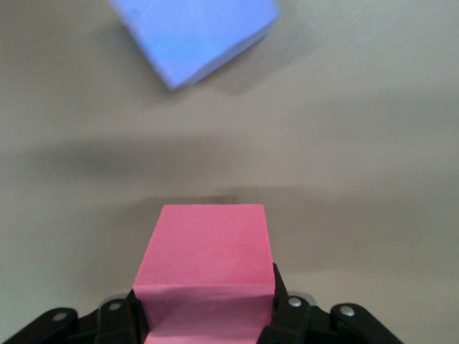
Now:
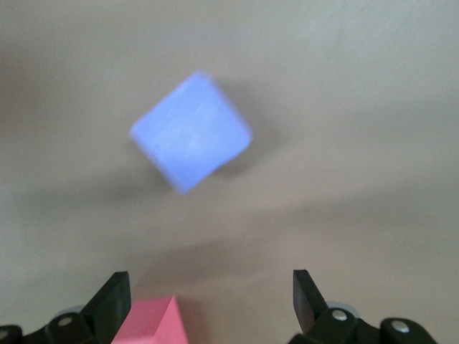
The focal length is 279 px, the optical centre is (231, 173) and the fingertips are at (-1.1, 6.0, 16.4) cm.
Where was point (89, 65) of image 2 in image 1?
out of view
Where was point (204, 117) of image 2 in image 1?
out of view
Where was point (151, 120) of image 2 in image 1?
out of view
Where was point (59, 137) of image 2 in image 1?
out of view
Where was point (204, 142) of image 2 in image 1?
[210, 9]
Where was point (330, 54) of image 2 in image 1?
out of view
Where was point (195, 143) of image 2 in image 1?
[197, 7]
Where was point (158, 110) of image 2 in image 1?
out of view
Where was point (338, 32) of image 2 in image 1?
out of view
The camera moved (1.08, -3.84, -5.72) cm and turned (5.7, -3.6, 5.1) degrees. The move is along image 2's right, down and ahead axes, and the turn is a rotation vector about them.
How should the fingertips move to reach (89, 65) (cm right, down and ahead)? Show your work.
Same point in image 1: out of view, so can't triangulate
Depth ~ 23.6 cm
Right of the camera ~ -12.2 cm
Down from the camera ~ -9.2 cm
Offset = (right, down, depth) - fingertips = (-12.2, -9.2, 23.6) - (-1.1, 6.0, 16.4) = (-11.1, -15.2, 7.2) cm
Between the fingers? no
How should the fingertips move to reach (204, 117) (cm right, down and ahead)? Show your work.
Same point in image 1: out of view, so can't triangulate
Depth ~ 18.0 cm
Right of the camera = (x - centre x) * depth / focal length = (204 - 231) * 18.0 / 279 = -1.7 cm
Down from the camera = (y - centre y) * depth / focal length = (117 - 173) * 18.0 / 279 = -3.6 cm
Offset = (right, down, depth) - fingertips = (-1.7, -3.6, 18.0) - (-1.1, 6.0, 16.4) = (-0.6, -9.6, 1.6) cm
Between the fingers? no
